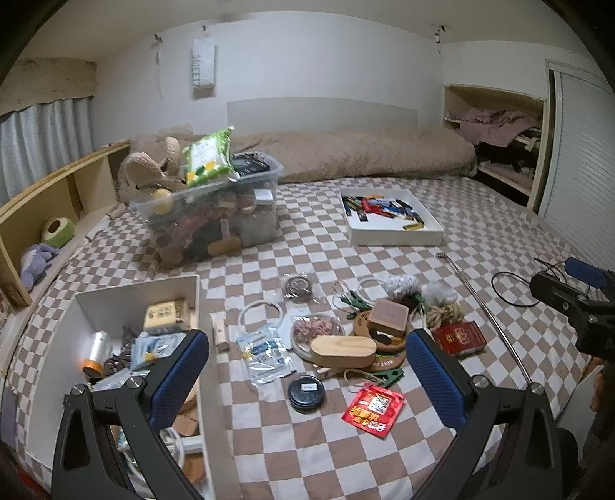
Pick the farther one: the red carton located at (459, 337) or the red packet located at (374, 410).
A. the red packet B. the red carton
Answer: B.
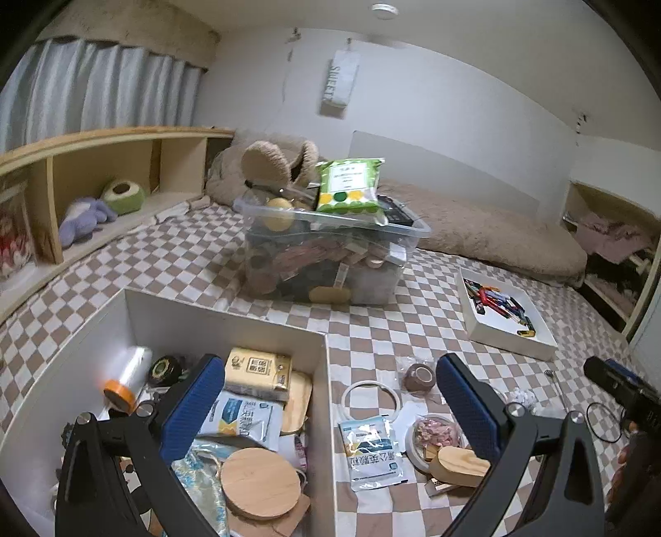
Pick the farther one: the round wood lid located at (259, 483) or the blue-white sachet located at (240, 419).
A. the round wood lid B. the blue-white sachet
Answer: B.
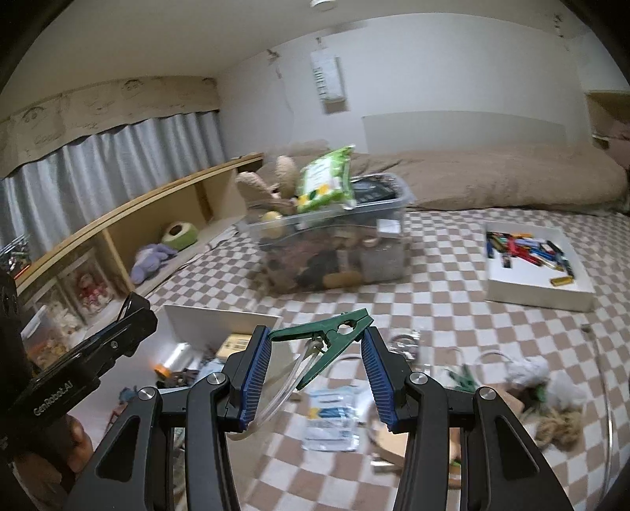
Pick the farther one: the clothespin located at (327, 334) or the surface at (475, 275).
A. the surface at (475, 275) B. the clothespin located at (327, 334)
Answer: A.
